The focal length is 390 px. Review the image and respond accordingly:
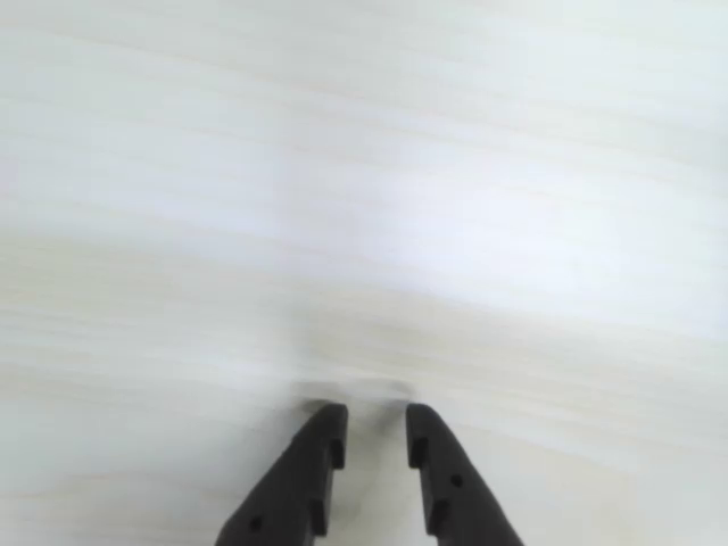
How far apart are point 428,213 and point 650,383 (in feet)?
0.30

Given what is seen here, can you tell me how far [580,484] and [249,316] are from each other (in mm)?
120

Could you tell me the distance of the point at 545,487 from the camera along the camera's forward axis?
12.9cm

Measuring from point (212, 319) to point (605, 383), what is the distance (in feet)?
0.42

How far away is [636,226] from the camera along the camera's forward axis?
5.04 inches

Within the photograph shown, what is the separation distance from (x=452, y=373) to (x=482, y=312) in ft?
0.07

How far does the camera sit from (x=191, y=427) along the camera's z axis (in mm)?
123

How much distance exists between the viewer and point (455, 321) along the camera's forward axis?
126mm

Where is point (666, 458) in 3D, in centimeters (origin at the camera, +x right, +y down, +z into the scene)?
(11.2, 5.4, 13.1)

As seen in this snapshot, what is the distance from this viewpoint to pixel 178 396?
0.405 feet

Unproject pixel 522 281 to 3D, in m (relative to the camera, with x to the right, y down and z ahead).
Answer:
(0.061, -0.006, 0.127)

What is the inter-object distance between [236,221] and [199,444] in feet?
0.23

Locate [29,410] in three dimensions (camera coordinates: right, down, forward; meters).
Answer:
(-0.094, 0.034, 0.122)

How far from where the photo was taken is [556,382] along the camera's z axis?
12.8cm

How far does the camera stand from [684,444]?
13.1 cm

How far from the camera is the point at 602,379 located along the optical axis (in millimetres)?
129

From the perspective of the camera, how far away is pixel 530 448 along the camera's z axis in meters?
0.13
